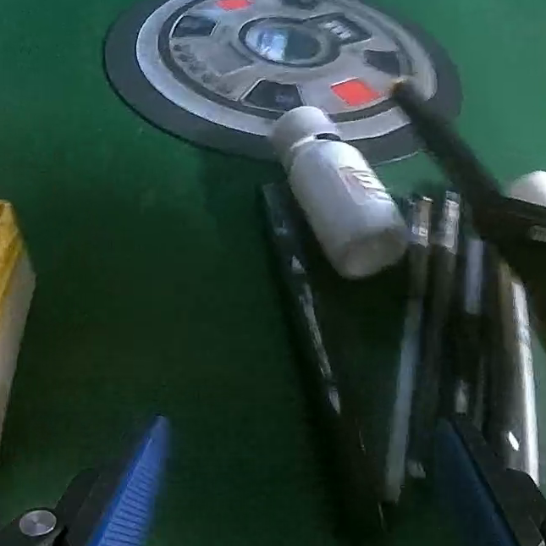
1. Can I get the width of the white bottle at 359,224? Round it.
~3 cm
